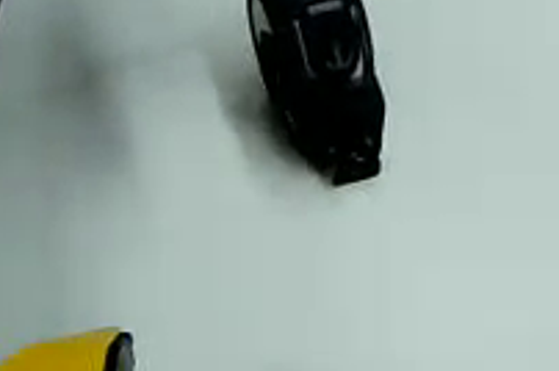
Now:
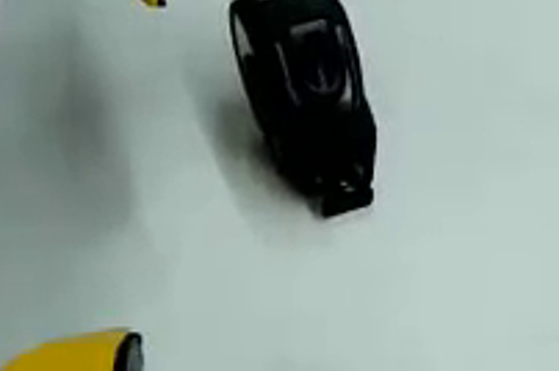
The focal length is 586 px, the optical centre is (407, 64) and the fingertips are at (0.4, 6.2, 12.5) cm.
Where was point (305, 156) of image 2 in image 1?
[318, 129]
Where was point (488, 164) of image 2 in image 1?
[489, 145]
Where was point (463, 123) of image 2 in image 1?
[466, 105]
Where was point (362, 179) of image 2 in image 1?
[371, 151]
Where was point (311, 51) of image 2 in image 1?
[327, 29]
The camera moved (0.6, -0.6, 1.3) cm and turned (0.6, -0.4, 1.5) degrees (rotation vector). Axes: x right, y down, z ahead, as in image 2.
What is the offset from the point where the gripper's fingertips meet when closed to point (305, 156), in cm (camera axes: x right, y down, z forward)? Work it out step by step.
Match in image 1: (318, 129)
Lens distortion: small
Without the rotation = (318, 129) rotated by (-0.6, 0.4, -1.5) degrees = (324, 137)
Disparity in x = 324 − 305 = 19 px
Pixels from centre = 324 − 407 = -83 px
Depth = (focal length × move right − pixels from centre × move ahead) / disparity = (586 × 0.6 − (-83) × 1.3) / 19 = (351.6 − (-107.9)) / 19 = 459.5 / 19 = 24.2 cm
Right of the camera = (x − centre x) × depth / focal length = (305 − 407) × 24.2 / 586 = -4.2 cm
Down from the camera = (y − centre y) × depth / focal length = (156 − 64) × 24.2 / 586 = 3.8 cm
Offset = (right, down, depth) − fingertips = (-4.2, 3.8, 24.2) − (0.4, 6.2, 12.5) = (-4.6, -2.4, 11.7) cm
Is that point where the fingertips would close? no
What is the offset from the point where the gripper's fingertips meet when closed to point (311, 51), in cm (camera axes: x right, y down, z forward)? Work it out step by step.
Match in image 1: (327, 29)
Lens distortion: small
Without the rotation = (327, 29) rotated by (-0.6, 0.4, -1.5) degrees = (330, 37)
Disparity in x = 330 − 311 = 19 px
Pixels from centre = 330 − 407 = -77 px
Depth = (focal length × move right − pixels from centre × move ahead) / disparity = (586 × 0.6 − (-77) × 1.3) / 19 = (351.6 − (-100.1)) / 19 = 451.7 / 19 = 23.8 cm
Right of the camera = (x − centre x) × depth / focal length = (311 − 407) × 23.8 / 586 = -3.9 cm
Down from the camera = (y − centre y) × depth / focal length = (51 − 64) × 23.8 / 586 = -0.5 cm
Offset = (right, down, depth) − fingertips = (-3.9, -0.5, 23.8) − (0.4, 6.2, 12.5) = (-4.3, -6.7, 11.3) cm
Is that point where the fingertips would close? no
